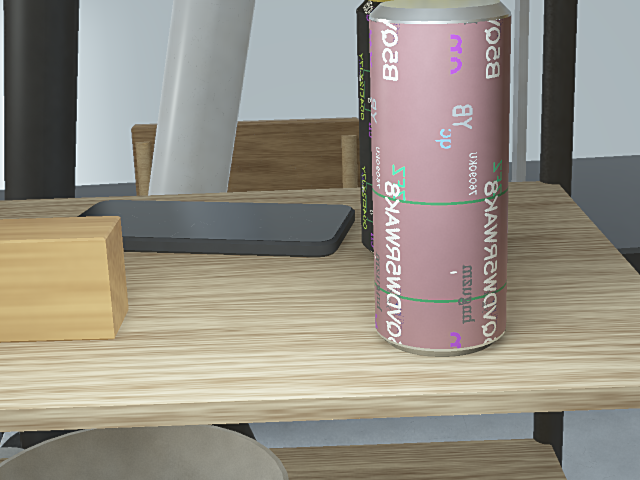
I'd like the distance from the camera to the surface at (427,170).
[A] 162 centimetres [B] 103 centimetres [C] 65 centimetres [D] 41 centimetres
D

Next, the distance between the can at pixel (440,173) and the phone at pixel (229,227).
[A] 9 centimetres [B] 13 centimetres [C] 6 centimetres [D] 20 centimetres
D

When you look at this photo, can you tell me which of the two, the can at pixel (440,173) or the phone at pixel (229,227), is positioned farther away from the camera that took it?
[A] the can [B] the phone
B

Work out how far the surface at (499,323) is from the surface at (395,369).
[A] 5 centimetres [B] 2 centimetres
A

